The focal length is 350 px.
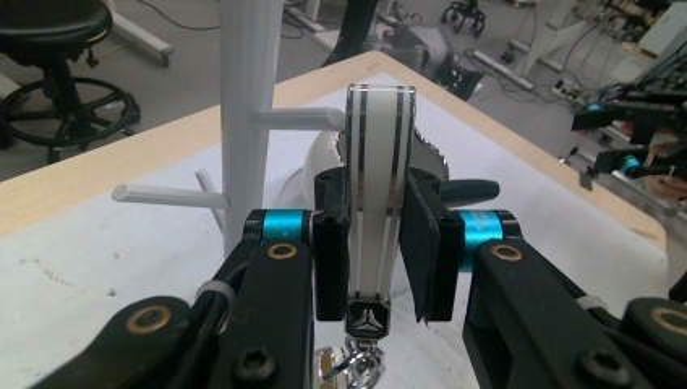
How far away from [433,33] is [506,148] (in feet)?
5.315

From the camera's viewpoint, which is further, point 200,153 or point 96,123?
point 96,123

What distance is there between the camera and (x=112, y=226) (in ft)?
0.968

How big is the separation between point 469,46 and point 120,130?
247.3 cm

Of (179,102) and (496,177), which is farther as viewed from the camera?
(179,102)

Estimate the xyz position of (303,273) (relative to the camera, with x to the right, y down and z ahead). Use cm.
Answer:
(-0.7, 1.5, 6.5)

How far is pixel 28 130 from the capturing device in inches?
41.14

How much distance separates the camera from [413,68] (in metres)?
1.952

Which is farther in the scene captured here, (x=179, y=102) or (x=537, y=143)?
(x=537, y=143)

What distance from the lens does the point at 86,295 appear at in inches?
10.00

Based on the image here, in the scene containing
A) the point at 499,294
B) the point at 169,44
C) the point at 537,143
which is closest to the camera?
the point at 499,294

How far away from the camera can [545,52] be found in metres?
2.578

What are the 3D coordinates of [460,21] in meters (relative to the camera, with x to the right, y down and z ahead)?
(0.990, -1.461, 2.957)

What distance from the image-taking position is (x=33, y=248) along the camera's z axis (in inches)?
10.46

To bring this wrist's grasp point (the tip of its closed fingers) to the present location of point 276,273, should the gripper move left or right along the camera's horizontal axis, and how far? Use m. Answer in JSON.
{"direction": "left", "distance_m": 0.022}

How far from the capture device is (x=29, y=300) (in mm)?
243

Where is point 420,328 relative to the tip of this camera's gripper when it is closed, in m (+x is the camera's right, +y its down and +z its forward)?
(0.058, 0.110, 0.194)

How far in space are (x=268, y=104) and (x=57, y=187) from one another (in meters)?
0.297

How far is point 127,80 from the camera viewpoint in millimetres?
1400

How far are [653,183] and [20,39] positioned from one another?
1.174 m

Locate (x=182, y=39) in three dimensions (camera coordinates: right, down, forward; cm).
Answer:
(-79.1, -75.9, 171.2)

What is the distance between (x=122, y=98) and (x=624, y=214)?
136.9 centimetres

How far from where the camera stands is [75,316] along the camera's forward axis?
24.3 centimetres

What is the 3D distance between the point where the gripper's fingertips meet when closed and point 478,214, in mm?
39

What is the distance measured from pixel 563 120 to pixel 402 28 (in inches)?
47.79

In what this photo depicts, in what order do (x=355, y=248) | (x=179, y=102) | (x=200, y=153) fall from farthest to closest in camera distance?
(x=179, y=102), (x=200, y=153), (x=355, y=248)

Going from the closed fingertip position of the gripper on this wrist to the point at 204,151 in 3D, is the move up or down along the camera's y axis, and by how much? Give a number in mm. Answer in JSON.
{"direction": "up", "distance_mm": 55}
